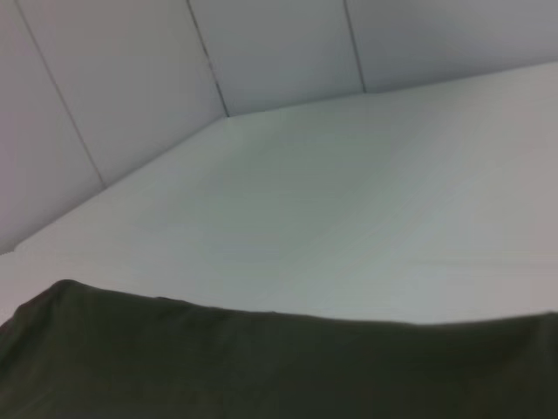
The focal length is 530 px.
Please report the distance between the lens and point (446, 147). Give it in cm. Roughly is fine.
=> 68 cm
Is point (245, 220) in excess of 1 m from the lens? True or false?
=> false
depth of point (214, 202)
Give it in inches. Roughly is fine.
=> 30 in
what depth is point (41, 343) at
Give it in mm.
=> 535 mm
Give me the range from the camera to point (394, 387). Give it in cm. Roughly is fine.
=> 33 cm
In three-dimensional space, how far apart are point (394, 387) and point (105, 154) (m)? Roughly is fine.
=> 0.84 m
